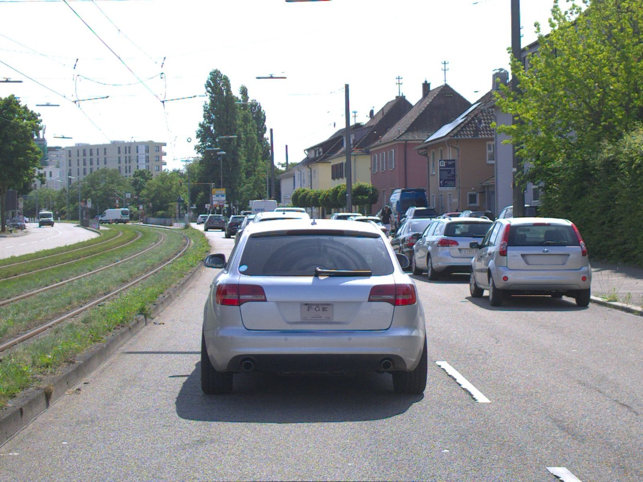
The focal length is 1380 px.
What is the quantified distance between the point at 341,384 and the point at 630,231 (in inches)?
1067

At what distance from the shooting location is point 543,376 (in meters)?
13.1

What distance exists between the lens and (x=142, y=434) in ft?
31.9

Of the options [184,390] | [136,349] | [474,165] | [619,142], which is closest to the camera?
[184,390]

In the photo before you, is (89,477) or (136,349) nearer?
(89,477)

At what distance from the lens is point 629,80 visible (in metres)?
39.7

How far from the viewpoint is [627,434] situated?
384 inches

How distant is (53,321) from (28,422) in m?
8.20

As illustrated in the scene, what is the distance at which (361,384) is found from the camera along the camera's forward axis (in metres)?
10.5

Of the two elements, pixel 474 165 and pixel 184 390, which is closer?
pixel 184 390

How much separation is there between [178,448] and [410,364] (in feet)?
6.69

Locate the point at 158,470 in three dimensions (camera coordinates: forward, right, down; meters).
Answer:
(8.26, -0.98, 1.37)

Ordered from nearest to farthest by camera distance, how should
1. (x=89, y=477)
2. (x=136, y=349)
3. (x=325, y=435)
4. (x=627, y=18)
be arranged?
(x=89, y=477) → (x=325, y=435) → (x=136, y=349) → (x=627, y=18)

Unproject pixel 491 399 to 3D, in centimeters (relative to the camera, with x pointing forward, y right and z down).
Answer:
(1139, 140, 130)

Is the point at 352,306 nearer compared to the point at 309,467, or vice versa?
the point at 309,467

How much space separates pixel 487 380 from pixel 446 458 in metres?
4.02

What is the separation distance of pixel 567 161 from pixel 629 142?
12.6 ft

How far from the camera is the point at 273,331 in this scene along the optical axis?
10.2 meters

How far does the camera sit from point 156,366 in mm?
13702

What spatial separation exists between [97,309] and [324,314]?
33.2 feet

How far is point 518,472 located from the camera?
27.2ft

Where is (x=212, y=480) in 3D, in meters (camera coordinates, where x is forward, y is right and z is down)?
(7.95, -0.63, 1.38)

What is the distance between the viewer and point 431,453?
885cm
